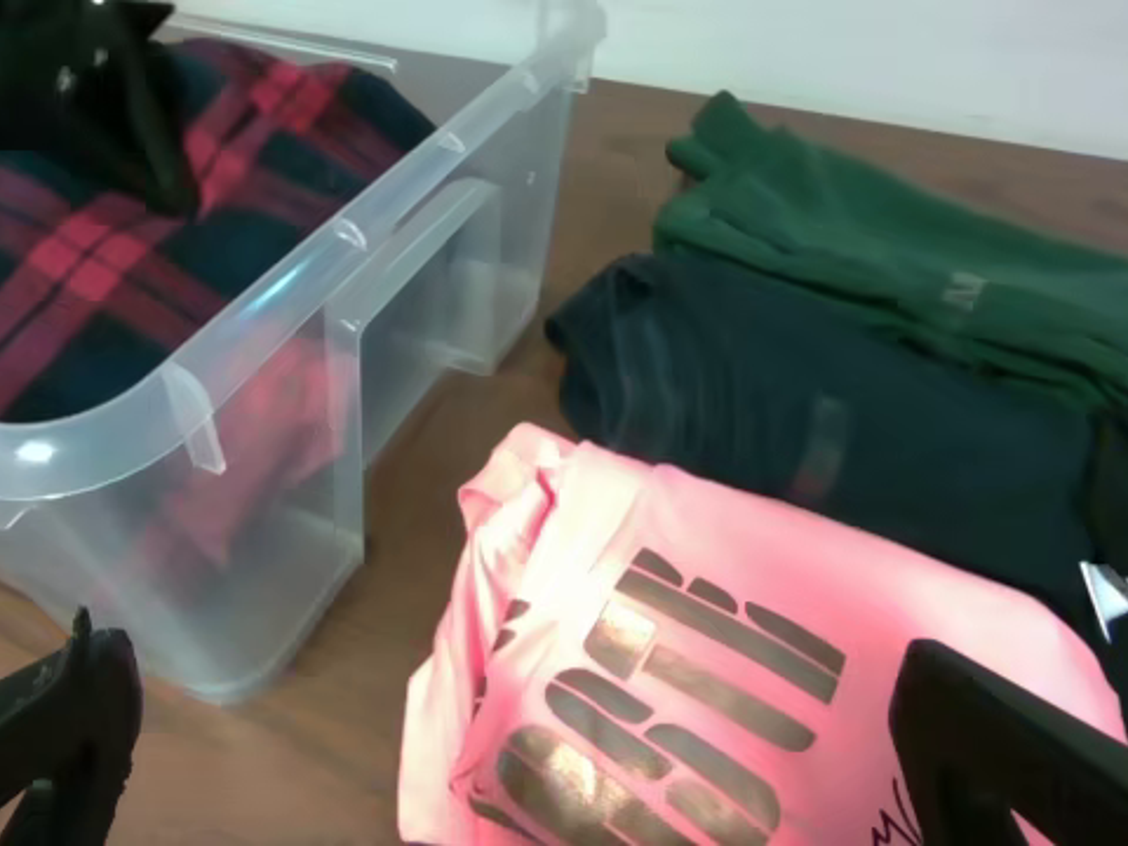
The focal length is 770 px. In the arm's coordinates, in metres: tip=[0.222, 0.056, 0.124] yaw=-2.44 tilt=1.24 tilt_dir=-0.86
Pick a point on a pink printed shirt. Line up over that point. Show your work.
Pink printed shirt: pixel (757, 682)
Where the gripper would land: below the picture
Offset right in the picture ≈ 0.062 m
Offset up in the picture ≈ 0.055 m
Picture right, in the arm's axes = (cos(yaw), sin(yaw)) = (cos(-2.44), sin(-2.44)) = (-0.764, -0.645)
Picture up, in the arm's axes = (-sin(yaw), cos(yaw)) = (0.645, -0.764)
Move = offset right × picture right + offset up × picture up = 0.062 × (-0.764, -0.645) + 0.055 × (0.645, -0.764) = (-0.012, -0.082) m
New position = tip + move = (0.222, 0.056) + (-0.012, -0.082) = (0.210, -0.026) m
Distance to move = √((-0.012)² + (-0.082)²) = 0.083 m
Already lined up (within 0.02 m)? 0.083 ≥ 0.02, so no
